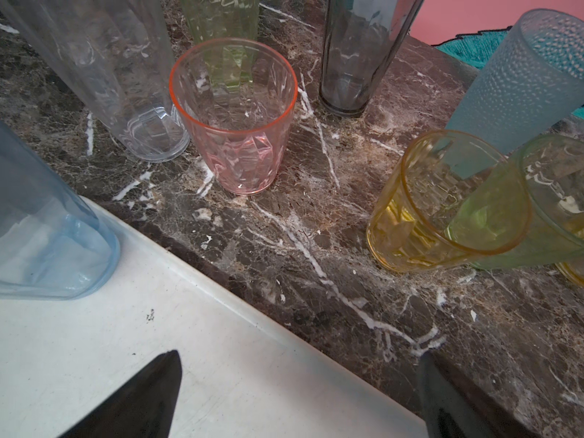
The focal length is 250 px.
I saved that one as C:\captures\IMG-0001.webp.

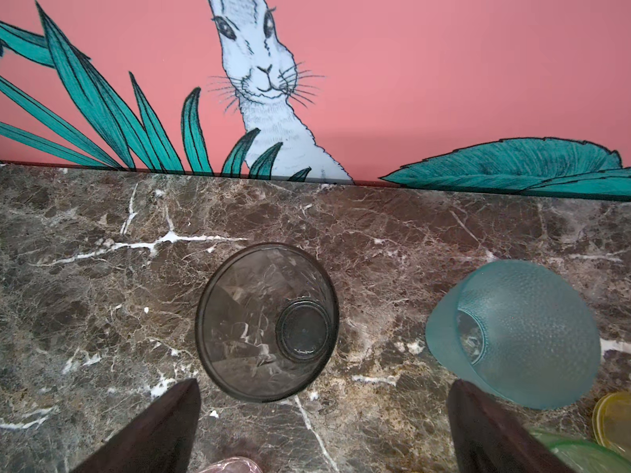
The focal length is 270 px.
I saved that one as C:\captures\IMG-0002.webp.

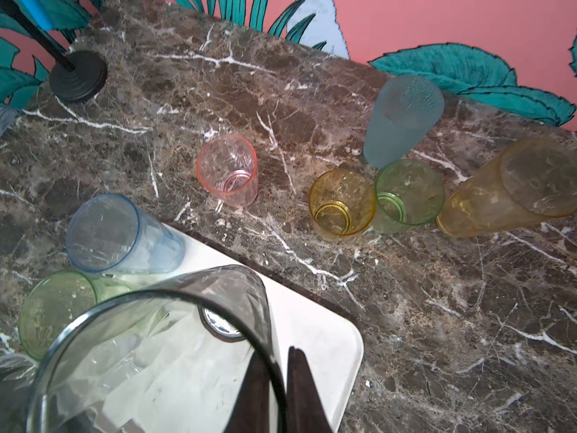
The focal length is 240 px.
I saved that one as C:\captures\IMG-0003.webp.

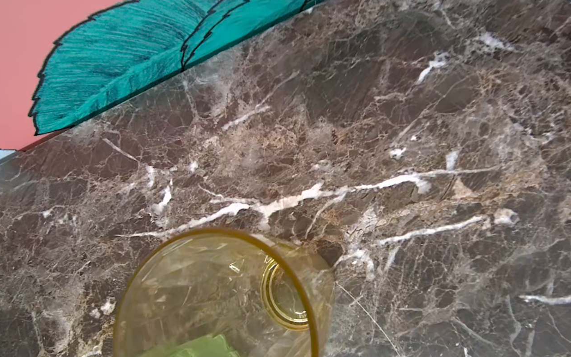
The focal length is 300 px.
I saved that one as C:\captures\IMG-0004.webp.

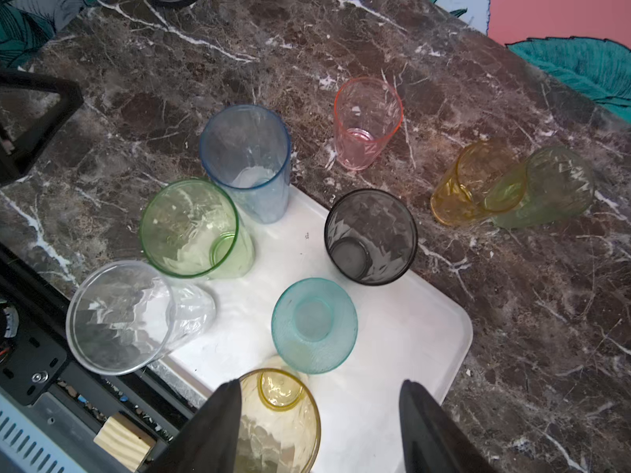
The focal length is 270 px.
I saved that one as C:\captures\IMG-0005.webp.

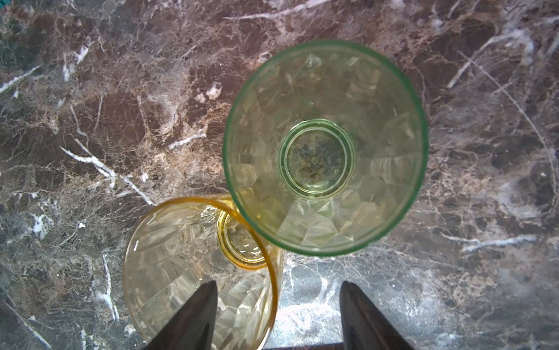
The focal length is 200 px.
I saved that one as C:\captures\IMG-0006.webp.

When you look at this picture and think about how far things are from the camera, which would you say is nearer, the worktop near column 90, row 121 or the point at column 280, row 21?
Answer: The point at column 280, row 21 is closest.
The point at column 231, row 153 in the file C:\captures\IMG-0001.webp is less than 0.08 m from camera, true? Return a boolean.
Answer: False
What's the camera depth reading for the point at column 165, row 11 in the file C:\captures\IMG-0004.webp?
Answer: It's about 0.275 m away.
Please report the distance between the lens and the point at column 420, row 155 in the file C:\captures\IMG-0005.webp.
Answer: Approximately 0.415 m.
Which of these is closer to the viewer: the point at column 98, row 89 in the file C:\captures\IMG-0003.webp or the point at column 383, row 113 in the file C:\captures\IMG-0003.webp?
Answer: It's the point at column 383, row 113 in the file C:\captures\IMG-0003.webp.
